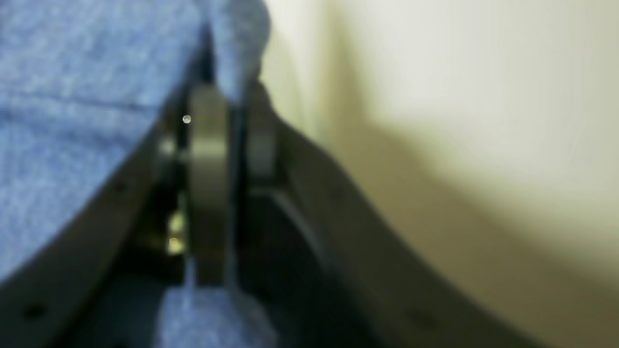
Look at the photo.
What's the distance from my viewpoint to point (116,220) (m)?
0.07 meters
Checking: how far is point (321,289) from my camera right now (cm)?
7 centimeters
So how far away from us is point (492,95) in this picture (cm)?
11 centimeters
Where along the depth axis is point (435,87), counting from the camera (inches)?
4 inches
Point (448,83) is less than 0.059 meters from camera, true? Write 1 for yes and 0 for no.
0
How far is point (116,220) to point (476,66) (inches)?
3 inches
